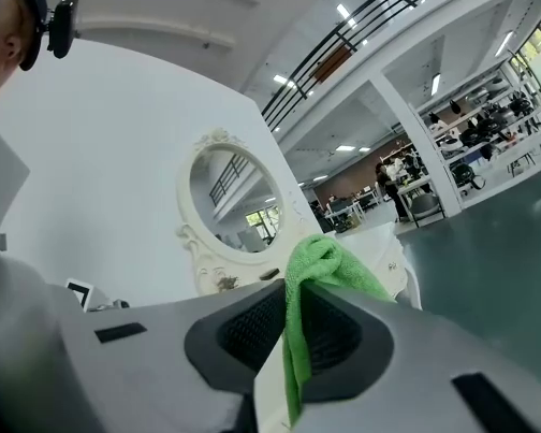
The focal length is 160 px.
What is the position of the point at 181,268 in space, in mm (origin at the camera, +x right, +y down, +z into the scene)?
(-334, 196, 580)

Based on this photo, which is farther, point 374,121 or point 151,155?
point 374,121

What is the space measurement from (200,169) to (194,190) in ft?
0.453

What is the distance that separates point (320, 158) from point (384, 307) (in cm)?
498.4

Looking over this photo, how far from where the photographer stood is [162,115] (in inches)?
27.31

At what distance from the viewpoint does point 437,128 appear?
125.9cm

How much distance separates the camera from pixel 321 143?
12.107 feet

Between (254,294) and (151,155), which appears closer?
(254,294)

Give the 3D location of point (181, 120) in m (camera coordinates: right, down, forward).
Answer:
(-0.500, -0.500, 0.754)

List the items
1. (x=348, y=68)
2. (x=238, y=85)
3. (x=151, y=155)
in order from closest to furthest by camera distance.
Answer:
(x=151, y=155), (x=348, y=68), (x=238, y=85)

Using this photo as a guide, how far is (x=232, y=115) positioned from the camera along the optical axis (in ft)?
3.213

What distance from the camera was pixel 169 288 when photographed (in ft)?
1.742

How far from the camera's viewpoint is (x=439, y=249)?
1161mm

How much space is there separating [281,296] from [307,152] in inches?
167.62

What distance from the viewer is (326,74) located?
2161 millimetres

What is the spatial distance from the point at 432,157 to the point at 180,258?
108.31 inches

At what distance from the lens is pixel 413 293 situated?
2.246 ft

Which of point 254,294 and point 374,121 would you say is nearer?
point 254,294

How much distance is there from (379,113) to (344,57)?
5.515 ft

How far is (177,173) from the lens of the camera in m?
0.676

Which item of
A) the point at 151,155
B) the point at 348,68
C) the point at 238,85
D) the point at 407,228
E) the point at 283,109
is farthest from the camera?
the point at 238,85

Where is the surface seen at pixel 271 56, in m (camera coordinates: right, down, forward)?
(-0.149, -4.023, 2.993)

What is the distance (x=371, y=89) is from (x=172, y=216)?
325.8 cm
